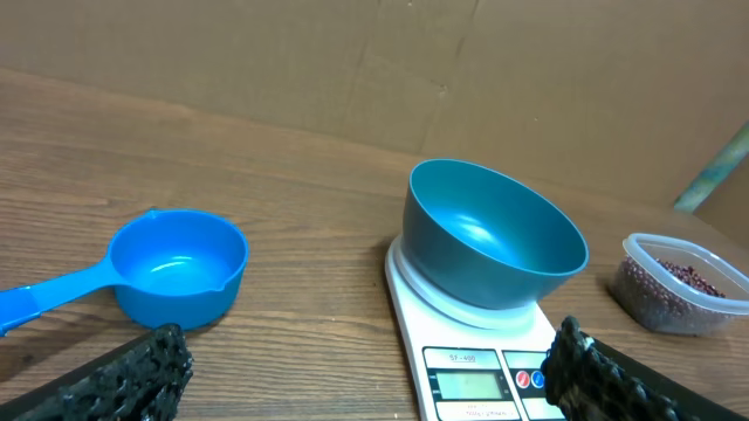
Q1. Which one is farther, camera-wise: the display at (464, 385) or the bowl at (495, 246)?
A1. The bowl.

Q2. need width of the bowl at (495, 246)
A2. ~13.4 cm.

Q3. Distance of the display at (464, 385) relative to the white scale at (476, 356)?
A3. ~3.0 cm.

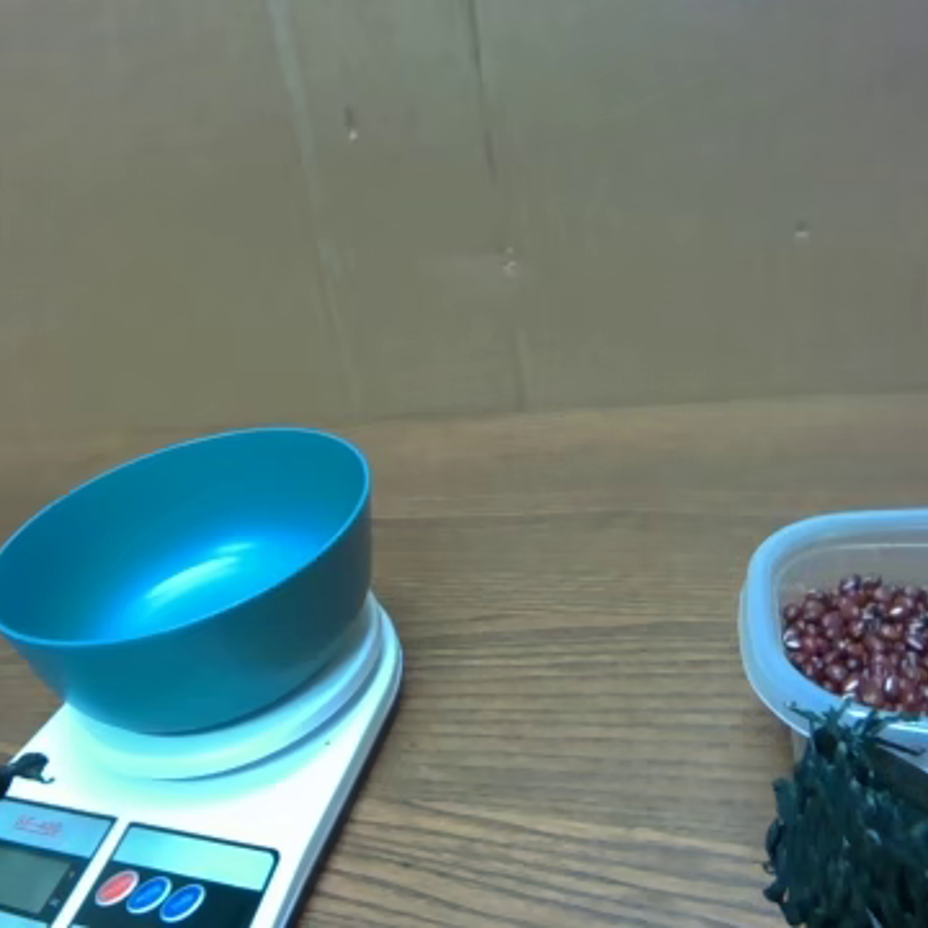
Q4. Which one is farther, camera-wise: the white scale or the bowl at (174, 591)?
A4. The bowl.

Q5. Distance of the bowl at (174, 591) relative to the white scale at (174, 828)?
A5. ~13.6 cm.

